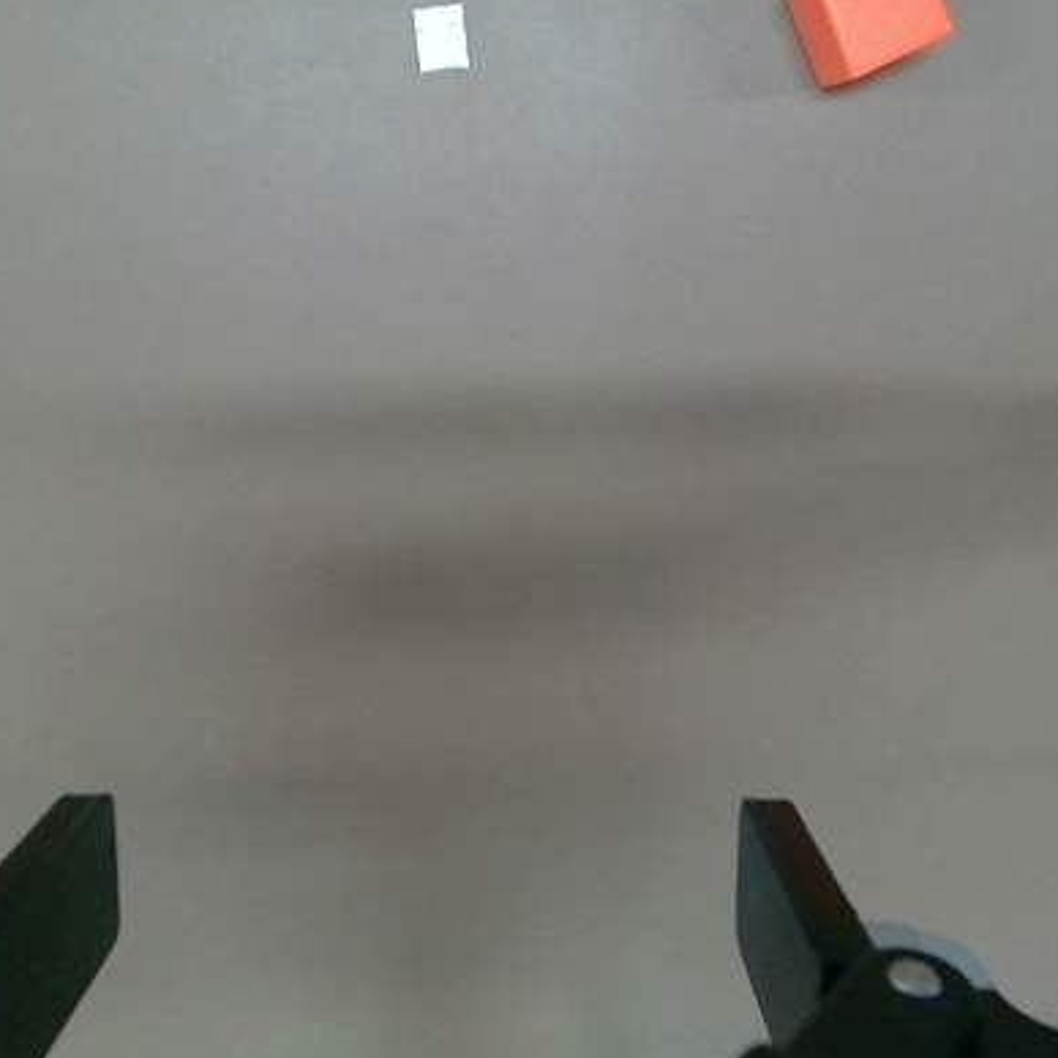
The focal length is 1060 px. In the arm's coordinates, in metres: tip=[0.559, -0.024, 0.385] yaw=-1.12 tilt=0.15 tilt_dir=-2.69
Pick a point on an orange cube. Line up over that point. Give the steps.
Orange cube: pixel (865, 9)
Spot straight below the gripper: (475, 360)
Gap right in the image: about 0.183 m
Gap up in the image: about 0.167 m
Image right, in the arm's axes = (cos(yaw), sin(yaw)) = (cos(-1.12), sin(-1.12)) = (0.436, -0.900)
Image up, in the arm's axes = (-sin(yaw), cos(yaw)) = (0.900, 0.436)
Move = gap right * image right + gap up * image up = 0.183 * (0.436, -0.900) + 0.167 * (0.900, 0.436) = (0.230, -0.092) m
New position = tip + move = (0.559, -0.024) + (0.230, -0.092) = (0.789, -0.116) m
Length of the move = sqrt(0.230^2 + (-0.092)^2) = 0.248 m
Already lined up (within 0.02 m)? 0.248 >= 0.02, so no
